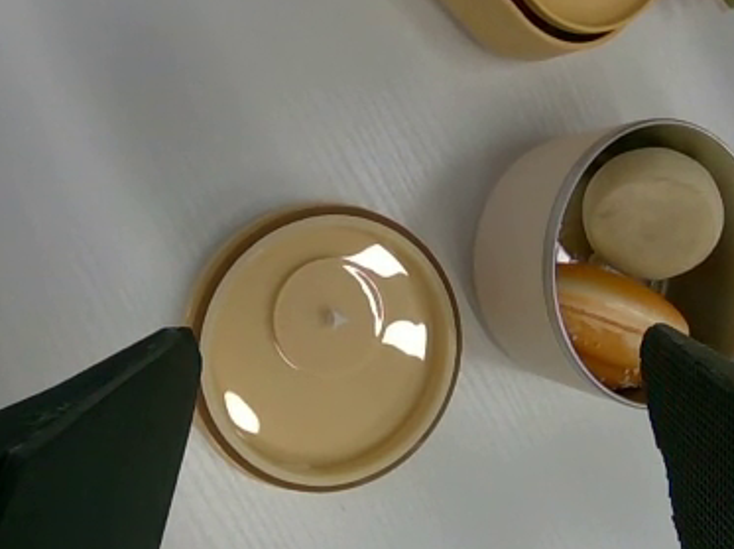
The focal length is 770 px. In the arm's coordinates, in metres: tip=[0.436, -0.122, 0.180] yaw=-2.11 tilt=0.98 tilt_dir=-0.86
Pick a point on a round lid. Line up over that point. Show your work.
Round lid: at (325, 313)
Spot straight below the gripper: (248, 312)
Error right in the picture ≈ 0.030 m
Error up in the picture ≈ -0.002 m
Picture right, in the arm's axes = (cos(yaw), sin(yaw)) = (cos(-2.11), sin(-2.11)) = (-0.513, -0.858)
Picture up, in the arm's axes = (-sin(yaw), cos(yaw)) = (0.858, -0.513)
Move = error right × picture right + error up × picture up = 0.030 × (-0.513, -0.858) + (-0.002) × (0.858, -0.513) = (-0.017, -0.025) m
Goal = tip + move = (0.436, -0.122) + (-0.017, -0.025) = (0.419, -0.147) m
Distance to move = √((-0.017)² + (-0.025)²) = 0.030 m
Lined up before the move (within 0.02 m)? 0.030 ≥ 0.02, so no
